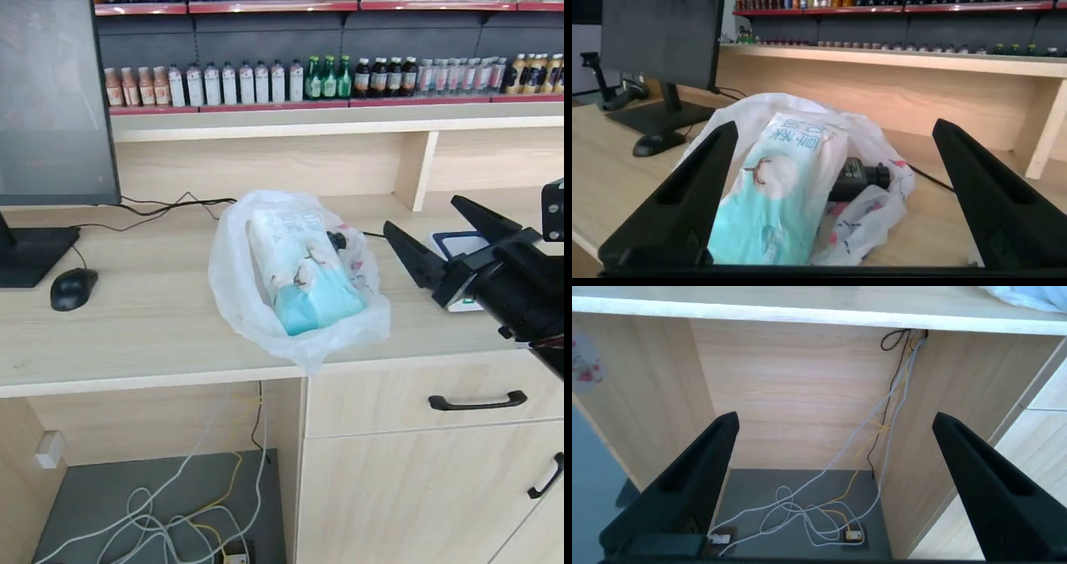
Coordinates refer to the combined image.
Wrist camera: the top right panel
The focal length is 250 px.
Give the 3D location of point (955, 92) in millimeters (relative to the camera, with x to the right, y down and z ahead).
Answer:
(268, -93, 498)

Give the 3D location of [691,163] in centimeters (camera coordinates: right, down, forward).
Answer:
(-4.5, 0.8, 8.8)

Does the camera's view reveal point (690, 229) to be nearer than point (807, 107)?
Yes

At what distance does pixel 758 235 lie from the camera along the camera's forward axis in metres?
0.181

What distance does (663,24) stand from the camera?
21.83 inches

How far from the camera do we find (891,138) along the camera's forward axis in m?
0.554

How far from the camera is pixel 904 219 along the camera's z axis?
316mm

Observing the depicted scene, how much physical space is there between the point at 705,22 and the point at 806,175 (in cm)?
41.9

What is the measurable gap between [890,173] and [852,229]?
0.130 m

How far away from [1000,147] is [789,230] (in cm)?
48.5

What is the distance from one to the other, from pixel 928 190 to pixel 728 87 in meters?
0.656

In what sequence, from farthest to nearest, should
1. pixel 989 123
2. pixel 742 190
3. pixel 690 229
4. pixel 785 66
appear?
1. pixel 785 66
2. pixel 989 123
3. pixel 742 190
4. pixel 690 229

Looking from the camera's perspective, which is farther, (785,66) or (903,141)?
(785,66)

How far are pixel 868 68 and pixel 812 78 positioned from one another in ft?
0.475

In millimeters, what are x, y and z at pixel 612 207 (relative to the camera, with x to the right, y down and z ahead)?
(-268, 89, 322)

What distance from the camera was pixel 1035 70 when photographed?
363 millimetres

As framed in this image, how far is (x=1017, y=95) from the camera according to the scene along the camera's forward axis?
448mm

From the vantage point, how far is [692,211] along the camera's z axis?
7.6 centimetres

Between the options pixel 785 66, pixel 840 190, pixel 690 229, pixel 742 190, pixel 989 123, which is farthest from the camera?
pixel 785 66

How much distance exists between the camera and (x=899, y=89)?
1.796 feet

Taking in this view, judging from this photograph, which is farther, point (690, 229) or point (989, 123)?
point (989, 123)

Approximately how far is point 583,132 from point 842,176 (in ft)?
1.931

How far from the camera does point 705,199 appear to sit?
85 millimetres
